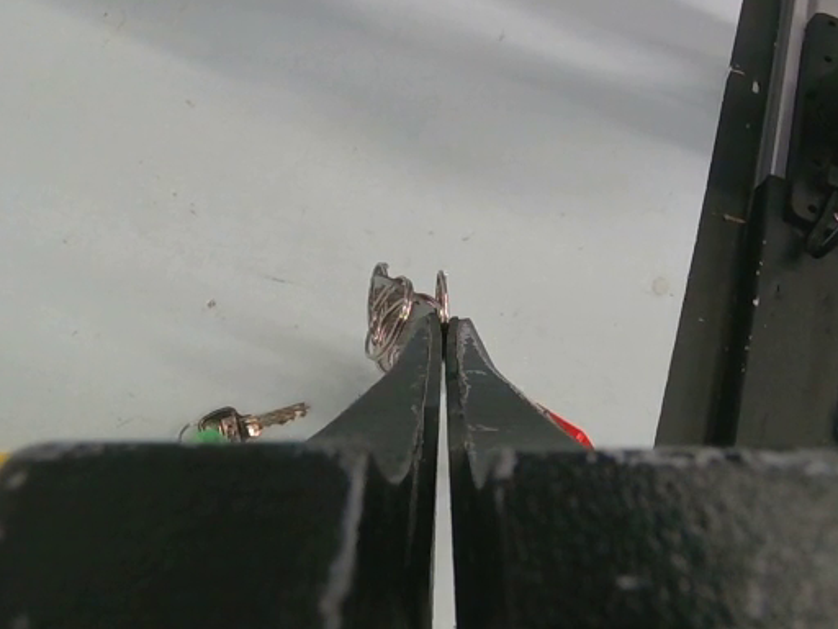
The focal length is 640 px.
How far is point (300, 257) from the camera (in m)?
0.357
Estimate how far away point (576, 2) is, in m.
0.476
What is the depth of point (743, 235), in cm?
42.2
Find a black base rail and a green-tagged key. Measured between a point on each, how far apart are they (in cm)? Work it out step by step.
Black base rail: pixel (773, 352), depth ≈ 37.4 cm
Green-tagged key: pixel (241, 425), depth ≈ 31.2 cm
Offset across the image ≈ 29.3 cm
Depth offset = 37.4 − 31.2 = 6.2 cm
Straight-line distance = √(offset across the image² + depth offset²) = √(29.3² + 6.2²) = 29.9 cm
